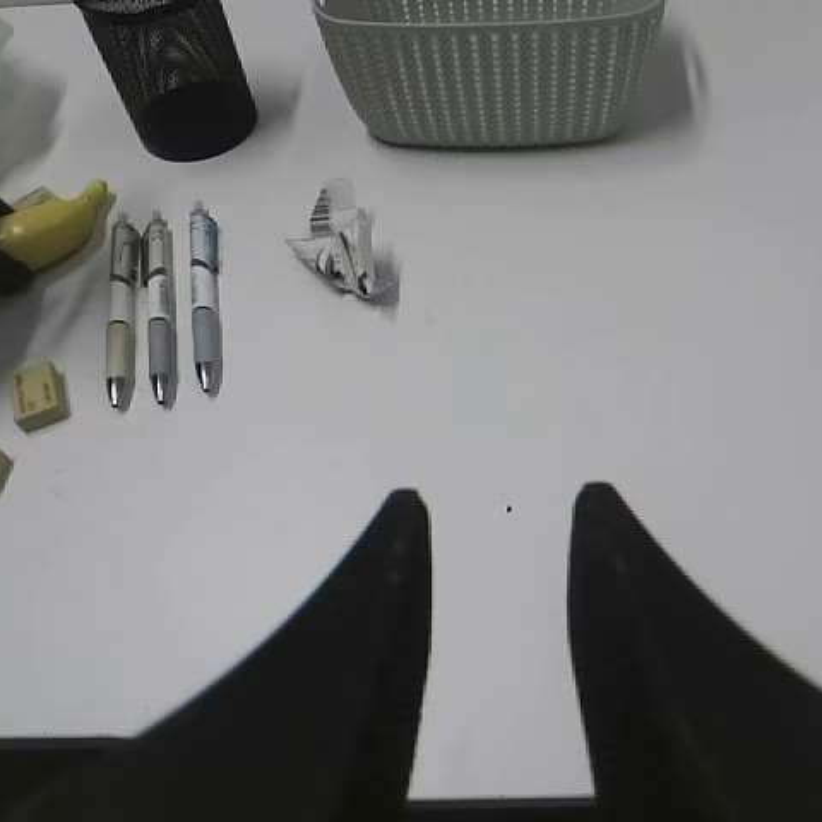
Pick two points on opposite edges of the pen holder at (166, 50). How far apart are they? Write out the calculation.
Actual span ≈ 7.4 cm
Edge pixels: (119, 91), (232, 37)
Span in pixels = √((232 - 119)² + (91 - 37)²) = 125 px
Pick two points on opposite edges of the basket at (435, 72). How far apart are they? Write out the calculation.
Actual span ≈ 17.2 cm
Edge pixels: (338, 73), (639, 73)
Span in pixels = 639 - 338 = 301 px
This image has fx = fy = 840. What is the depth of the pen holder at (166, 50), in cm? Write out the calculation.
Depth = focal length · actual span / span in pixels = 840 · 7.4 / 125 = 49.7 cm
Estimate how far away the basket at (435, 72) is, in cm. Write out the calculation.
Depth = focal length · actual span / span in pixels = 840 · 17.2 / 301 = 48.0 cm
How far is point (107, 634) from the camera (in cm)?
34.6
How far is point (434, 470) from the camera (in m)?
0.383
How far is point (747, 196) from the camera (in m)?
0.482
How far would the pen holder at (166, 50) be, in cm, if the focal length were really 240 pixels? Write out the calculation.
Depth = focal length · actual span / span in pixels = 240 · 7.4 / 125 = 14.2 cm
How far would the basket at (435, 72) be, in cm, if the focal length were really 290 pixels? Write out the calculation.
Depth = focal length · actual span / span in pixels = 290 · 17.2 / 301 = 16.6 cm
